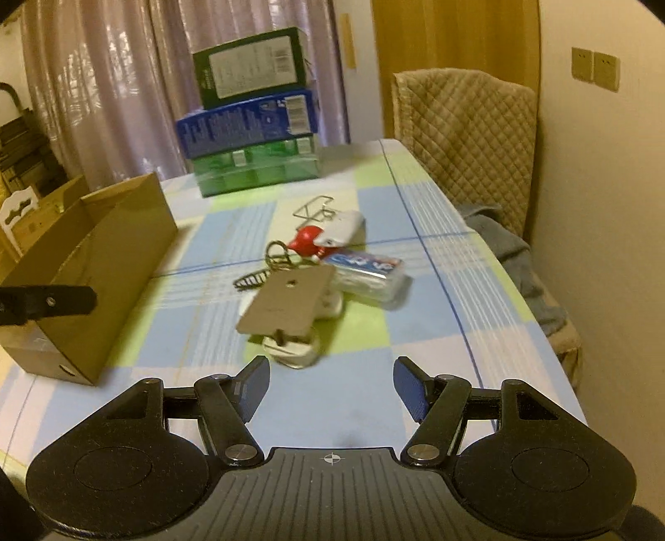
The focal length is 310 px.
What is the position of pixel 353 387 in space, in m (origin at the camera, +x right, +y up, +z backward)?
(0.020, -0.089, -0.271)

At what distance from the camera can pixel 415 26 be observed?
0.54 m

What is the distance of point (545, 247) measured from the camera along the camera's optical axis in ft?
2.72

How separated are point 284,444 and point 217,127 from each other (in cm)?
55.8

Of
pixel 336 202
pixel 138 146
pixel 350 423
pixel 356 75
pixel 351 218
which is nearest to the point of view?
pixel 350 423

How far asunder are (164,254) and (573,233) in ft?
3.29

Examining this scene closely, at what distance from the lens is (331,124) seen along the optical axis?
146.4 cm

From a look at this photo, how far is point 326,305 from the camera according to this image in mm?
326

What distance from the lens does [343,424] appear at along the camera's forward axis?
0.24 m

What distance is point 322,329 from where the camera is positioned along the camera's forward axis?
1.067 ft

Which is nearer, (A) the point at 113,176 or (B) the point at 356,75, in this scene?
(B) the point at 356,75

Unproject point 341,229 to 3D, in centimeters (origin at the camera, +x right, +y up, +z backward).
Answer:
(1.2, 7.3, -38.2)

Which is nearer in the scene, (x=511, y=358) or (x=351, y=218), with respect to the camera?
(x=511, y=358)

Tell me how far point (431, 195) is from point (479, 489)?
528 millimetres

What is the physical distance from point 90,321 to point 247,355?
0.21 metres

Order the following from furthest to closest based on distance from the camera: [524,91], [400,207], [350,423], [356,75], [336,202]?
[356,75]
[524,91]
[336,202]
[400,207]
[350,423]

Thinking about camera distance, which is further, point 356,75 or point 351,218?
point 356,75

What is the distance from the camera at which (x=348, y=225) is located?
0.40 meters

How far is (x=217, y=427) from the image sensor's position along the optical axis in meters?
0.07

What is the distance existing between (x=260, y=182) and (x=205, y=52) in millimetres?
300

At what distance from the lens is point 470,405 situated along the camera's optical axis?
8.3 cm

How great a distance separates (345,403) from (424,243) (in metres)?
0.25

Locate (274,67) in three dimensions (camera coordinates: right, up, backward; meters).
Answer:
(-0.102, 0.394, -0.449)
